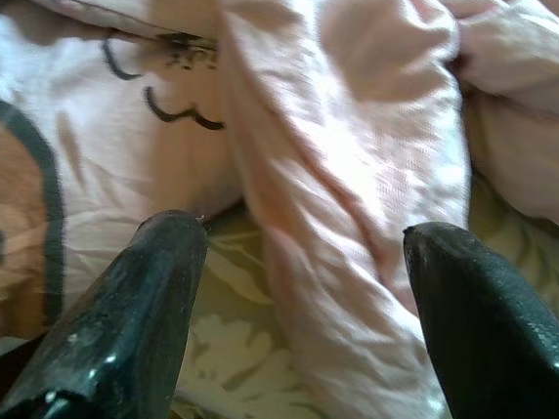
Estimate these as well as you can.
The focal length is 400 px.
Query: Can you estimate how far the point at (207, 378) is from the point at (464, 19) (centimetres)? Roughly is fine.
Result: around 21 cm
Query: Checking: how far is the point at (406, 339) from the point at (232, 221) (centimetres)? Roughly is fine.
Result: around 10 cm
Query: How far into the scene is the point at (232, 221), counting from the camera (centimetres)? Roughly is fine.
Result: around 19 cm
